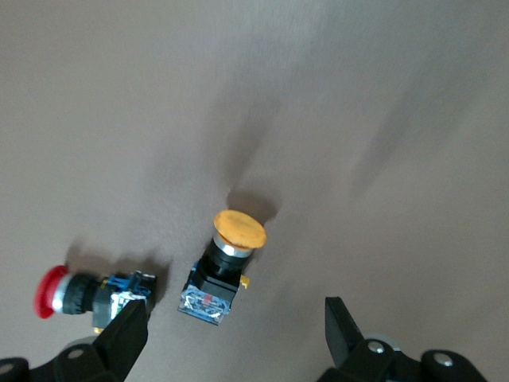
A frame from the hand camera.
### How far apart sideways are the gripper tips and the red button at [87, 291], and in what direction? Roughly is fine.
11 cm to the left.

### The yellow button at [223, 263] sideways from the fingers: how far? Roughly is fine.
1 cm to the left.

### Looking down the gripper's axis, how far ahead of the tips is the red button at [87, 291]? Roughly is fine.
6 cm.

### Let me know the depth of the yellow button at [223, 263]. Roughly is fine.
21 cm.

